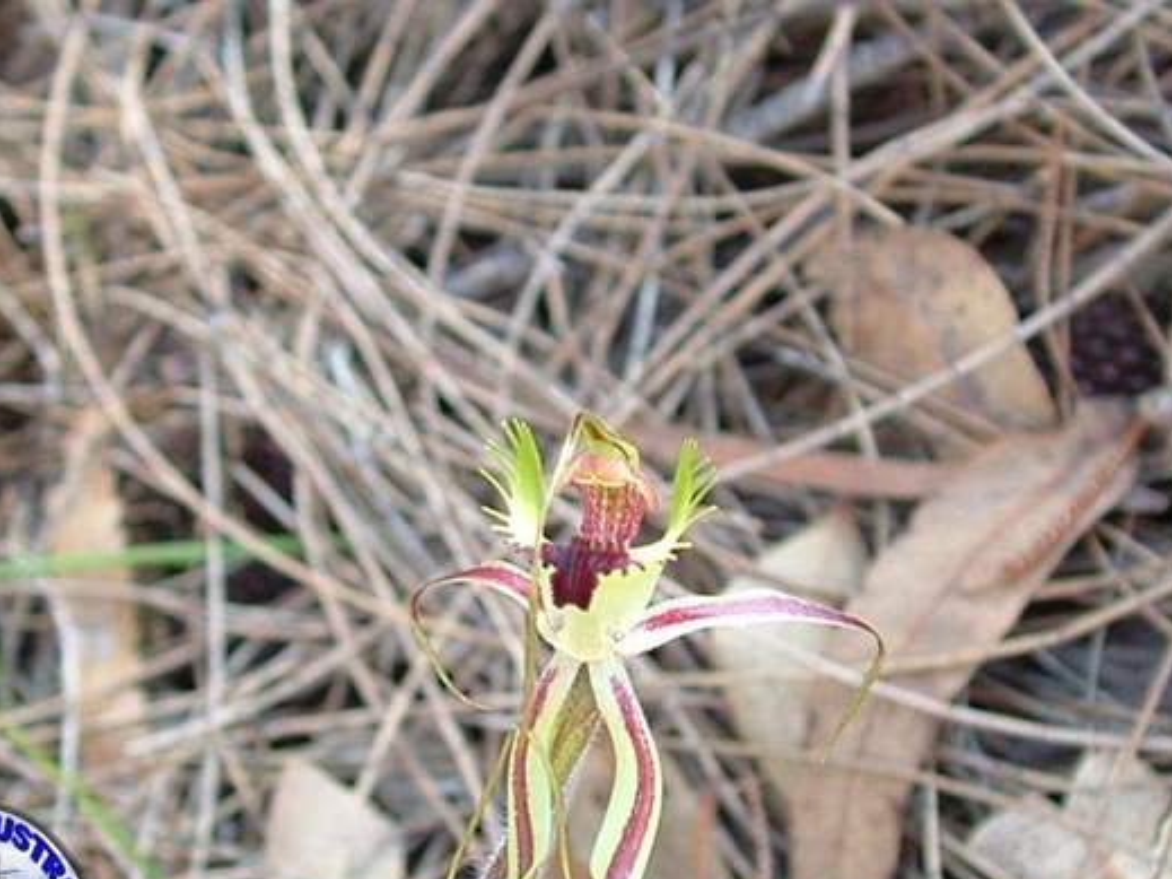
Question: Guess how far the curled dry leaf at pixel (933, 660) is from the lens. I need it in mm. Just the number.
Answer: 402

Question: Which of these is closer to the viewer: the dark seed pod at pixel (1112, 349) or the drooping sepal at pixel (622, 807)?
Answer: drooping sepal

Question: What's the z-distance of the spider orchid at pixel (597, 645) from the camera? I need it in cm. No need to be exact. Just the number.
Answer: 29

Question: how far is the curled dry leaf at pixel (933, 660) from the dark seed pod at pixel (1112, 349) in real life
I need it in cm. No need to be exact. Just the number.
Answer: 6

